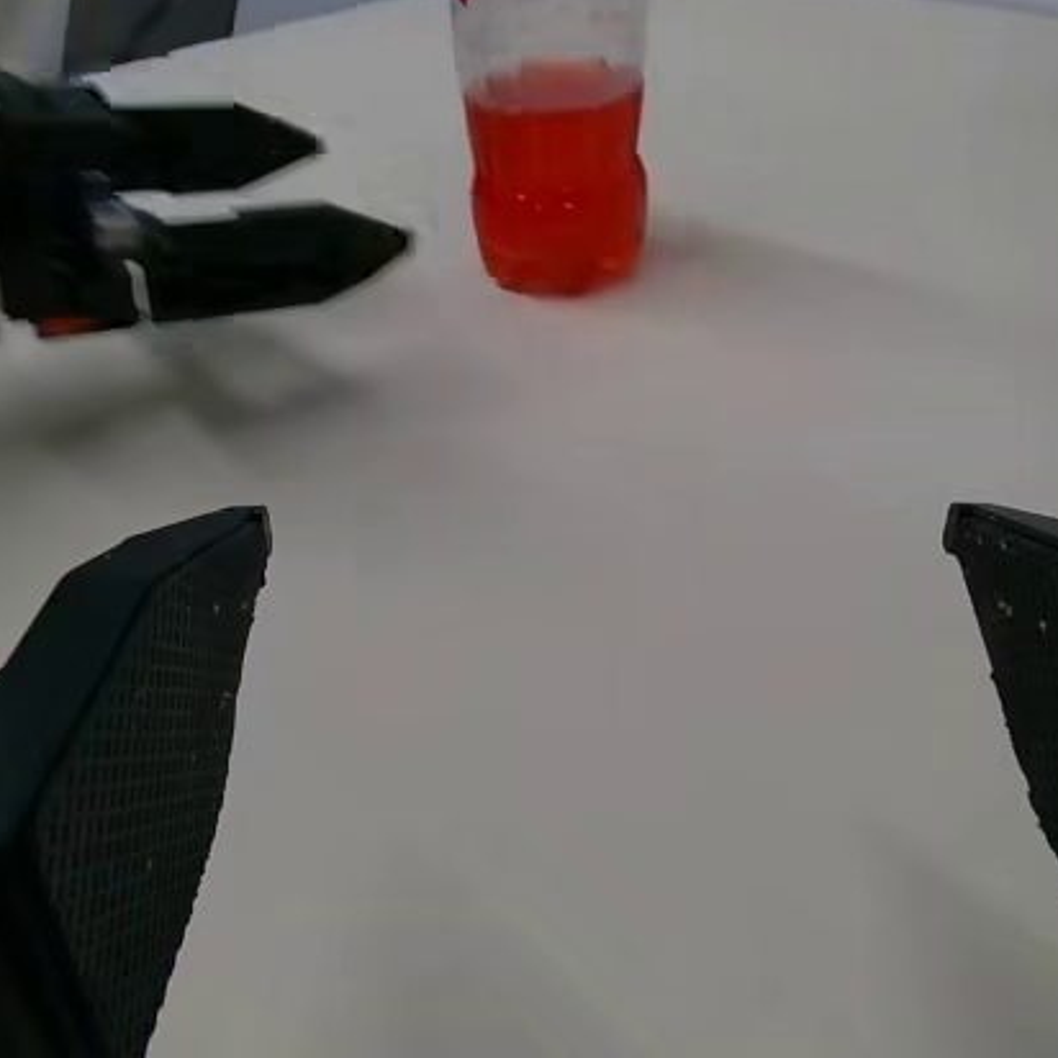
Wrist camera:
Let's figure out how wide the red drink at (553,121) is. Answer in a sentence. Measured across, the red drink at (553,121) comes to 5.7 cm.
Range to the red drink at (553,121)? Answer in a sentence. The photo places the red drink at (553,121) at a depth of 31.1 cm.
